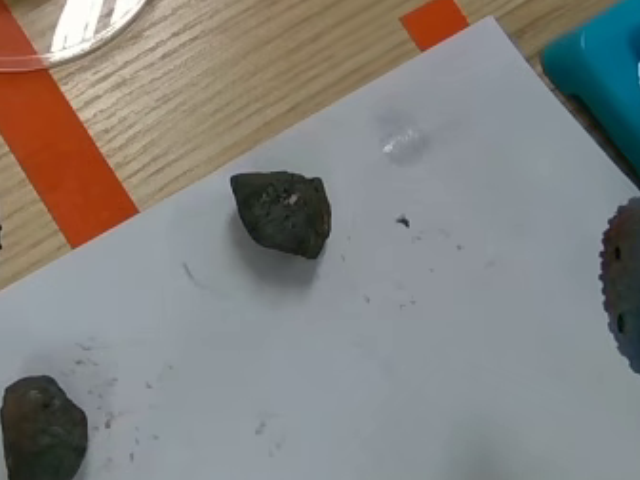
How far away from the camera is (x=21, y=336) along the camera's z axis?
0.18 meters

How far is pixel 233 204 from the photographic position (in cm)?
19.9

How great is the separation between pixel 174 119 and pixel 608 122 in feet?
0.41

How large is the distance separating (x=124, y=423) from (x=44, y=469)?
1.14 inches

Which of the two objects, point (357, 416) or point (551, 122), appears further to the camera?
point (551, 122)

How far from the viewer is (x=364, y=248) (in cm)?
20.5

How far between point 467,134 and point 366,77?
3.3 centimetres

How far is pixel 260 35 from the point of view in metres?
0.21

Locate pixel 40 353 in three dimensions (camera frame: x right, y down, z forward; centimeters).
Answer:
(-6.9, 2.8, 17.8)

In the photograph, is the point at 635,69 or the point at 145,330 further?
the point at 635,69

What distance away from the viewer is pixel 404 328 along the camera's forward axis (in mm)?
203

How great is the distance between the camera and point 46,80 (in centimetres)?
19.4

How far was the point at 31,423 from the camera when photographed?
15.3cm

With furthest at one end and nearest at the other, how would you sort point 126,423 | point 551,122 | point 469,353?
1. point 551,122
2. point 469,353
3. point 126,423

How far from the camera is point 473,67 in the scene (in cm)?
22.6

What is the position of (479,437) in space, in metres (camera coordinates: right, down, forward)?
(0.040, 0.051, 0.202)

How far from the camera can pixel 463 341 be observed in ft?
0.68

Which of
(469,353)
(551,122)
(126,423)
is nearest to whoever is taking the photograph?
(126,423)

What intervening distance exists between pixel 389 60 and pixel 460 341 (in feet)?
0.27

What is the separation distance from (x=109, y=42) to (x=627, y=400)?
17.1 centimetres

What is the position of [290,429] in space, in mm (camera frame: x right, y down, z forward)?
(-8, 47, 190)

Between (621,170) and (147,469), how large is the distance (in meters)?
0.16
